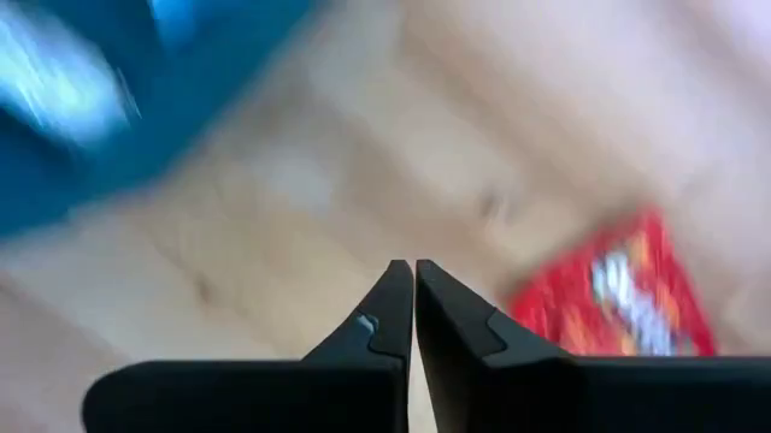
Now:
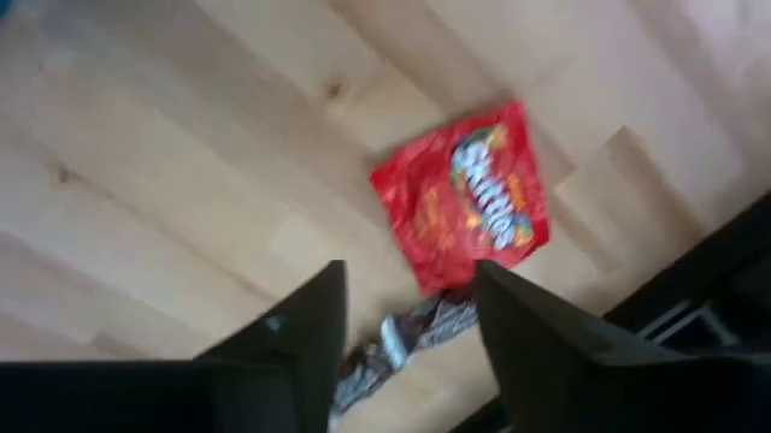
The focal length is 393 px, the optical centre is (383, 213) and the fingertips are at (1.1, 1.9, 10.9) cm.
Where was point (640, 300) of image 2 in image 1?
out of view
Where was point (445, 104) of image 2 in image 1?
[587, 208]
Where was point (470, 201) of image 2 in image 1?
[620, 326]
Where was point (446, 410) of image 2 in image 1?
out of view
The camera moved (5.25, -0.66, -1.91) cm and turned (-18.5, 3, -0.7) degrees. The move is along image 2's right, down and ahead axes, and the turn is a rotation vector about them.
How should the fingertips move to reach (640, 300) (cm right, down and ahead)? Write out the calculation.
Same point in image 1: out of view, so can't triangulate
Depth ≈ 22.8 cm
Right of the camera ≈ 15.1 cm
Down from the camera ≈ 5.1 cm
Offset = (right, down, depth) - fingertips = (15.1, 5.1, 22.8) - (1.1, 1.9, 10.9) = (14.0, 3.2, 11.9) cm
Would the fingertips close on that exact spot? no
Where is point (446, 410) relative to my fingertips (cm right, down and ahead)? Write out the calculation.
Same point in image 1: out of view, so can't triangulate
Depth ≈ 26.9 cm
Right of the camera = (x - centre x) × depth / focal length = (446 - 383) × 26.9 / 393 = 4.3 cm
Down from the camera = (y - centre y) × depth / focal length = (410 - 213) × 26.9 / 393 = 13.5 cm
Offset = (right, down, depth) - fingertips = (4.3, 13.5, 26.9) - (1.1, 1.9, 10.9) = (3.2, 11.6, 16.0) cm
Would the fingertips close on that exact spot? no
